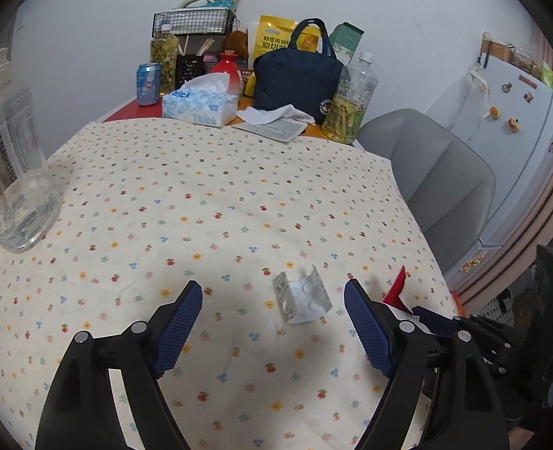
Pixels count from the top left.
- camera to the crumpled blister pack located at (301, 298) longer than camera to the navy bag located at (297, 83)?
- No.
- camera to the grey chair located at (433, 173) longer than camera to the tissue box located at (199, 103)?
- Yes.
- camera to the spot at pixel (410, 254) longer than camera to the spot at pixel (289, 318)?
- Yes.
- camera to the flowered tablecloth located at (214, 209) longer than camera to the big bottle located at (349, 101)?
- No.
